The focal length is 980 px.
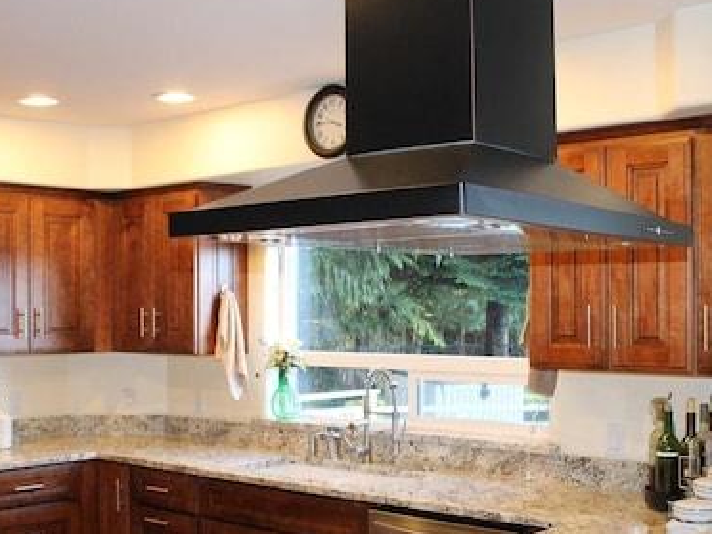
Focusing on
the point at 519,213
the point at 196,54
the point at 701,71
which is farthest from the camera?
the point at 196,54

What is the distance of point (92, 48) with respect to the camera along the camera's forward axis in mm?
3600

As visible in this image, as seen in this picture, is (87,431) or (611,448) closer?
(611,448)

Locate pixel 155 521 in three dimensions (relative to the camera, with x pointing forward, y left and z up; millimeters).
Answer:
(4426, 918, -1168)

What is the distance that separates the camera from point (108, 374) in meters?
5.37

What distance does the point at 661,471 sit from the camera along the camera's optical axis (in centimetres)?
322

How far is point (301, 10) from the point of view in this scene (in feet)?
10.5

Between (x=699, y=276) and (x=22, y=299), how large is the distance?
3133mm

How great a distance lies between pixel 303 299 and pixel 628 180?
208cm

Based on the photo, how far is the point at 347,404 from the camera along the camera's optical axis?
15.7 ft

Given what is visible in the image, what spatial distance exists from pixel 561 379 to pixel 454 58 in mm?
2261

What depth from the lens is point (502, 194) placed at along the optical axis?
1.56 metres

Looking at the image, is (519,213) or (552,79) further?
(552,79)

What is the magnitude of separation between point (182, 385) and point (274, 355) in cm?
80

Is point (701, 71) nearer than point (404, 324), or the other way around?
point (701, 71)

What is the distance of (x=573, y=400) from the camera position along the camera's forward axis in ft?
12.4

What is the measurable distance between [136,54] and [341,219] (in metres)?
2.32

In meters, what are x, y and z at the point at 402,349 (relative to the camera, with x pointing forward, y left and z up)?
(4.55, -0.22, -0.38)

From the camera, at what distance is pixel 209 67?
12.8 feet

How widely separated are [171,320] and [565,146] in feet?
7.26

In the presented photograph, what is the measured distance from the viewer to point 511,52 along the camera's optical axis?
75.1 inches

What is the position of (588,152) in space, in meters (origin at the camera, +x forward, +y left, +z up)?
(3.44, -0.80, 0.39)

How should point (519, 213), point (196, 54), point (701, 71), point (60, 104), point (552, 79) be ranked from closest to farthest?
1. point (519, 213)
2. point (552, 79)
3. point (701, 71)
4. point (196, 54)
5. point (60, 104)
